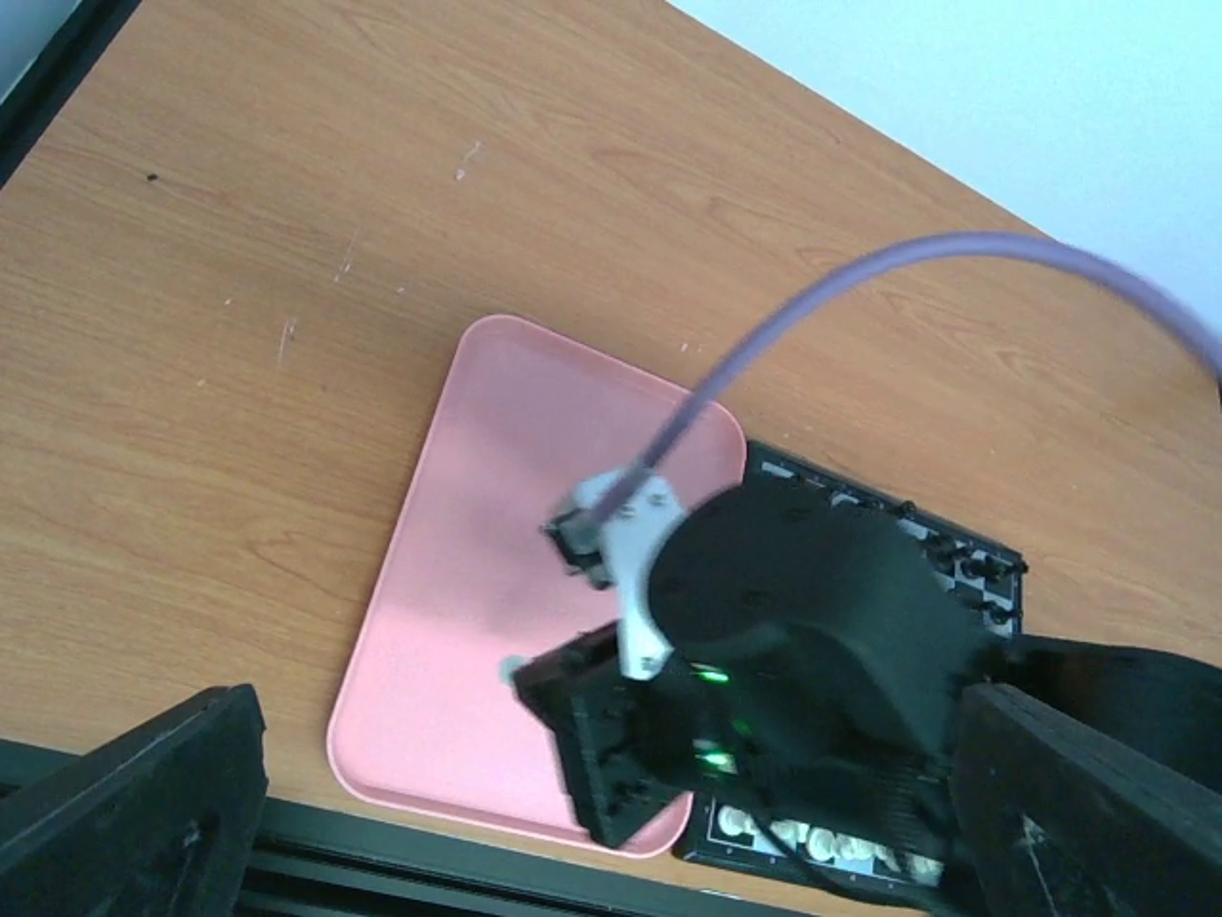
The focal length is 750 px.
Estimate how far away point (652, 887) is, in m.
0.444
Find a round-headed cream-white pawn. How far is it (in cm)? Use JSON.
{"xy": [821, 849], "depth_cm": 47.0}
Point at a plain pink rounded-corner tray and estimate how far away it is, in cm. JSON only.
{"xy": [430, 734], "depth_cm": 41.3}
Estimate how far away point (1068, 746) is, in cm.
7.5
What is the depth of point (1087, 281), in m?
0.832
